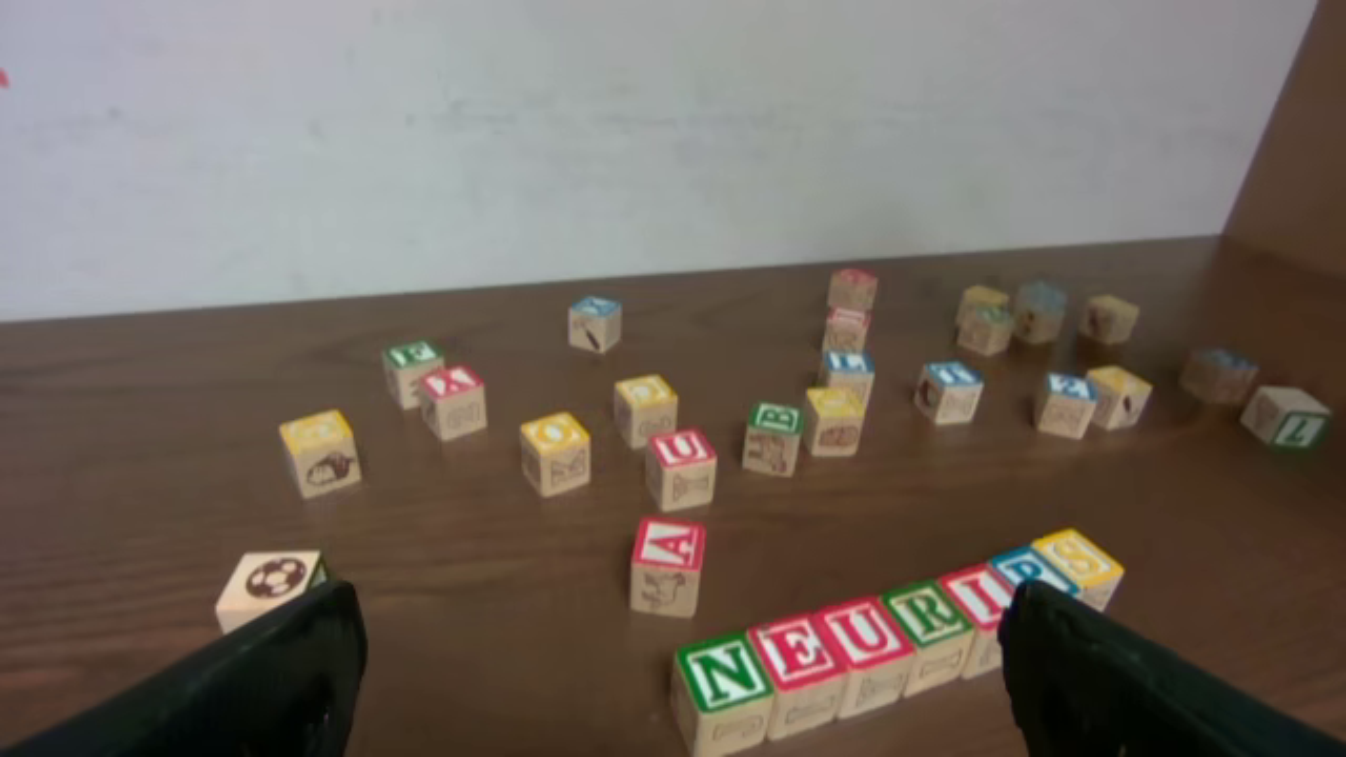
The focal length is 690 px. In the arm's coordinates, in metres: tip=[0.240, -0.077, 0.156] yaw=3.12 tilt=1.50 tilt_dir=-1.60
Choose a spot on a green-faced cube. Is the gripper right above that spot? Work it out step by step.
Green-faced cube: at (722, 684)
Going straight down, the gripper lands: below the image
Error right in the image ~ 0.028 m
Error up in the image ~ 0.092 m
Image right, in the arm's axes = (cos(yaw), sin(yaw)) = (cos(3.12), sin(3.12)) = (-1.000, 0.022)
Image up, in the arm's axes = (-sin(yaw), cos(yaw)) = (-0.022, -1.000)
Move = error right * image right + error up * image up = 0.028 * (-1.000, 0.022) + 0.092 * (-0.022, -1.000) = (-0.030, -0.091) m
Target = tip + move = (0.240, -0.077) + (-0.030, -0.091) = (0.210, -0.168) m
Length of the move = sqrt((-0.030)**2 + (-0.091)**2) = 0.096 m
Lined up (within 0.02 m)? 0.096 >= 0.02, so no
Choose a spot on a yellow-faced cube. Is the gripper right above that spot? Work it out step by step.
Yellow-faced cube: at (642, 396)
Going straight down, the gripper lands: below the image
Error right in the image ~ -0.010 m
Error up in the image ~ 0.282 m
Image right, in the arm's axes = (cos(yaw), sin(yaw)) = (cos(3.12), sin(3.12)) = (-1.000, 0.022)
Image up, in the arm's axes = (-sin(yaw), cos(yaw)) = (-0.022, -1.000)
Move = error right * image right + error up * image up = -0.010 * (-1.000, 0.022) + 0.282 * (-0.022, -1.000) = (0.004, -0.282) m
Target = tip + move = (0.240, -0.077) + (0.004, -0.282) = (0.244, -0.359) m
Length of the move = sqrt(0.004**2 + (-0.282)**2) = 0.282 m
Lined up (within 0.02 m)? 0.282 >= 0.02, so no
